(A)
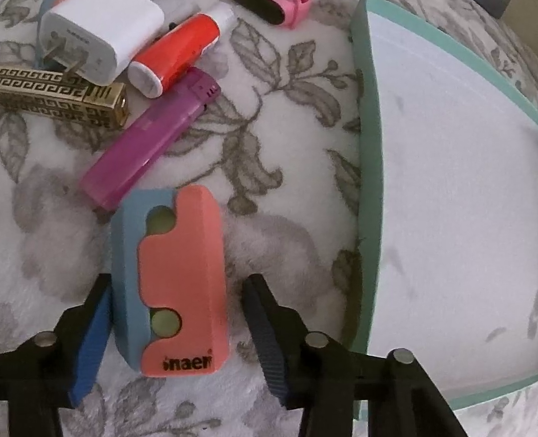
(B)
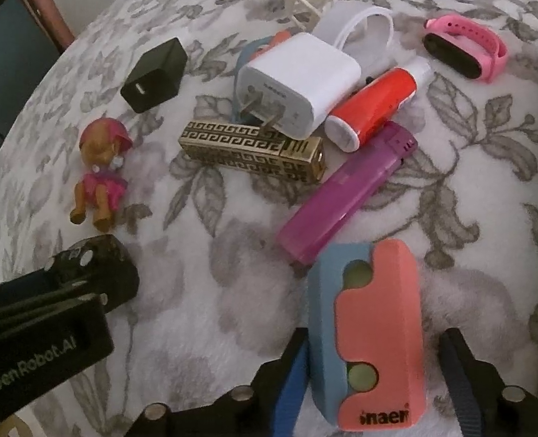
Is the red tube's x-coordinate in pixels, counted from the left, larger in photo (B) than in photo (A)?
yes
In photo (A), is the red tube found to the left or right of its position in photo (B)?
left
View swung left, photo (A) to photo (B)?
yes
